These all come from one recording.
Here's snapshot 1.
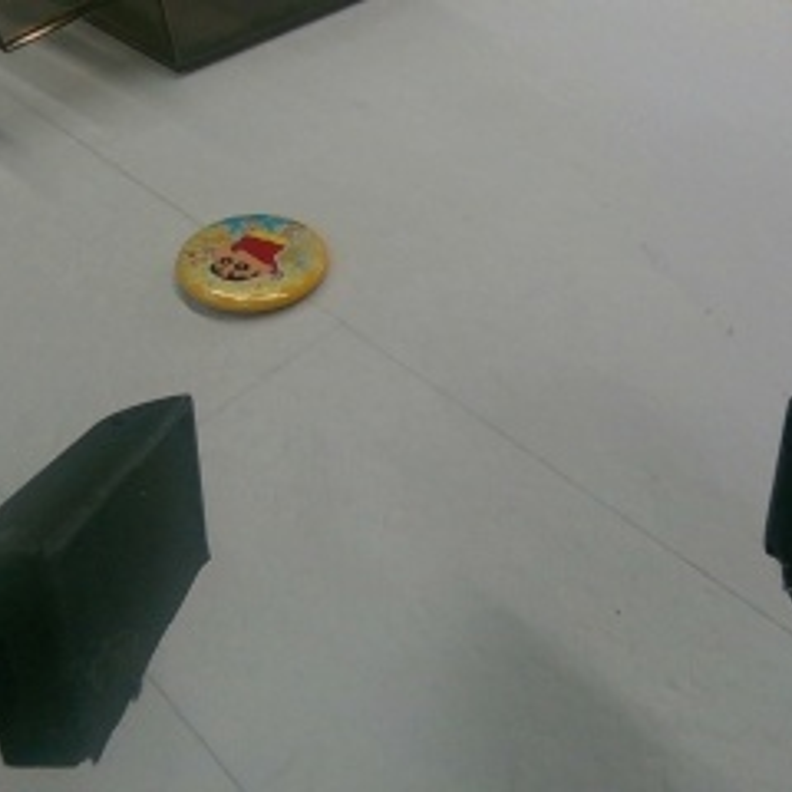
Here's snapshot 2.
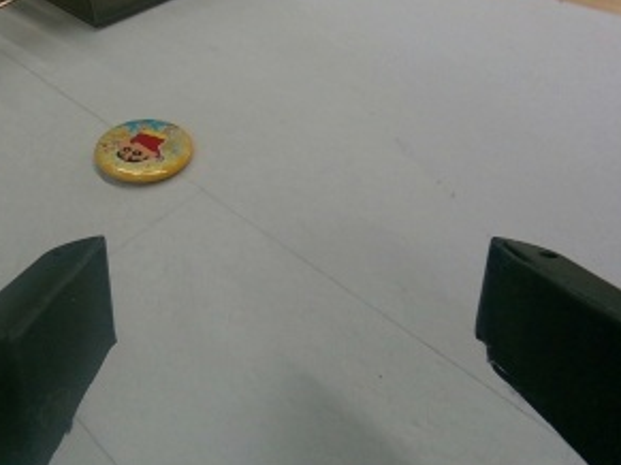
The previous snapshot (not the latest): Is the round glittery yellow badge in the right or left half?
Left
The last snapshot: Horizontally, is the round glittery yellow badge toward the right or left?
Left
